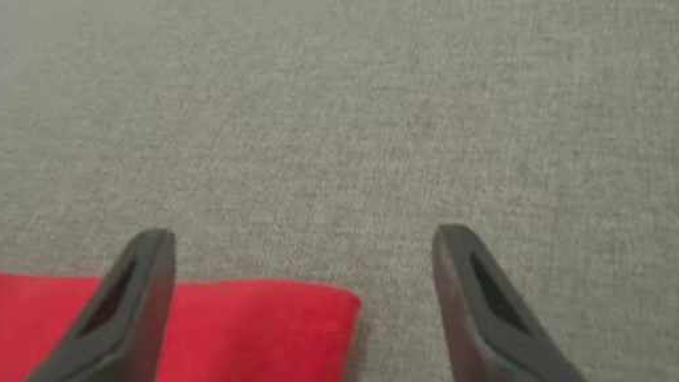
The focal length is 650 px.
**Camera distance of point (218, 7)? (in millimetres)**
283

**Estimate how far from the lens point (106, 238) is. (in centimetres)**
19.2

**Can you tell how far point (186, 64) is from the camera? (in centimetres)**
25.0

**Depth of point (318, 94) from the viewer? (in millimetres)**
207

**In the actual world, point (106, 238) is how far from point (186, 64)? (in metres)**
0.086

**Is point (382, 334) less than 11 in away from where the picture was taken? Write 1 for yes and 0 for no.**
1

